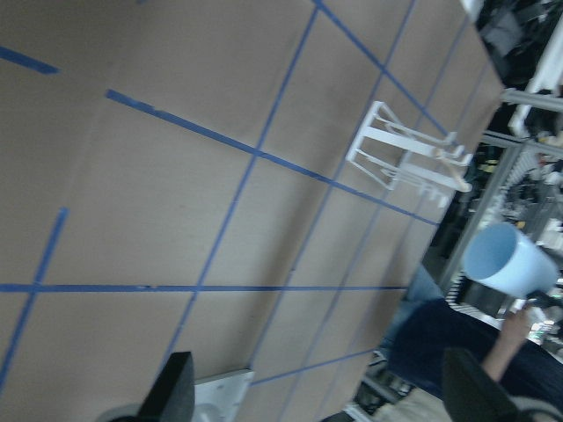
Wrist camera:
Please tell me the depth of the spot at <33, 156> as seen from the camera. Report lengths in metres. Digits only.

0.417

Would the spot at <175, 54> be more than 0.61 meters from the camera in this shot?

no

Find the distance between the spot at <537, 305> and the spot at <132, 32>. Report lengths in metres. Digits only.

0.539

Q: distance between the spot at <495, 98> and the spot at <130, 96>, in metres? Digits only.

1.233

